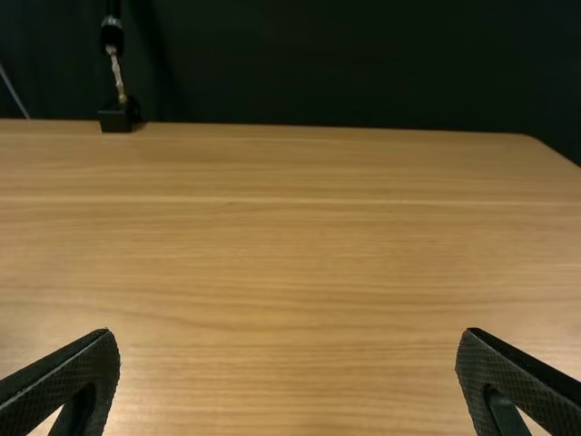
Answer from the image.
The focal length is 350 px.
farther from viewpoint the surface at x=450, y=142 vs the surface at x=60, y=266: The surface at x=450, y=142
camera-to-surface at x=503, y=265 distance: 13.4 inches
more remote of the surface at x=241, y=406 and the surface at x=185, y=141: The surface at x=185, y=141
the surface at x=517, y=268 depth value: 13.3 inches
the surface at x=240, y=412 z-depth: 8.6 inches
